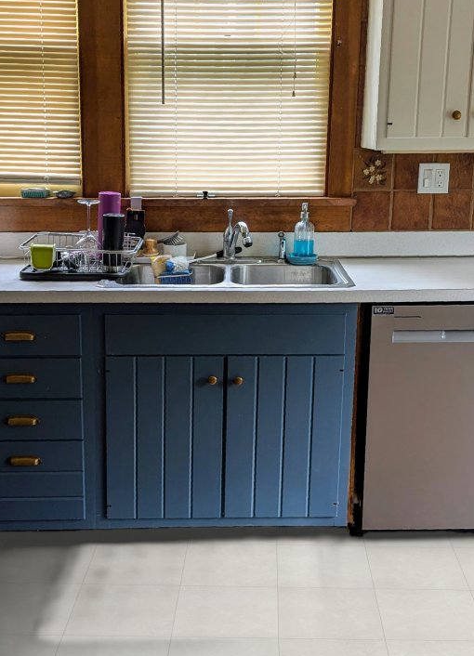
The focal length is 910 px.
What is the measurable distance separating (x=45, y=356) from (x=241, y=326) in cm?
65

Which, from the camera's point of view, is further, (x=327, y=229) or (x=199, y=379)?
(x=327, y=229)

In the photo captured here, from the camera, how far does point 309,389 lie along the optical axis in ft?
9.93

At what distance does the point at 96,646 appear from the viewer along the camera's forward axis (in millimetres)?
2531

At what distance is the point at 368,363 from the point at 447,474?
1.61 ft

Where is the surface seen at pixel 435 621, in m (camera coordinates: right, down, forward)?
(0.59, 0.87, 2.63)

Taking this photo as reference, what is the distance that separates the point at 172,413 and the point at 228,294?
45 cm

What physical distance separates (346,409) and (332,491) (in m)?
0.30

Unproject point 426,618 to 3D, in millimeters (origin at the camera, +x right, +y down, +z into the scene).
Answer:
(564, 868, 2645)

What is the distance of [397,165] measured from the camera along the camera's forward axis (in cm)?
351

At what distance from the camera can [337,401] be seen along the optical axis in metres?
3.04

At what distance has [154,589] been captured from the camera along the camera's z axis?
2836 mm

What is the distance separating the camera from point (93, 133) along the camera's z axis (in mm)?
3542

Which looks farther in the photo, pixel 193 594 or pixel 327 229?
pixel 327 229

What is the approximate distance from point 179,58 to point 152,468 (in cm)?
156

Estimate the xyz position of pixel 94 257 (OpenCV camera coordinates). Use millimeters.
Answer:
(-504, -248, 3270)

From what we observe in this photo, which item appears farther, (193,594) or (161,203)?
(161,203)

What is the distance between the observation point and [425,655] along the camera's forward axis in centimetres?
246

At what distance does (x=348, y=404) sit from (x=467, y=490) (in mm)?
529

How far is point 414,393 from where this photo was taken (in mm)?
3001

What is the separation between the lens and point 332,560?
301cm
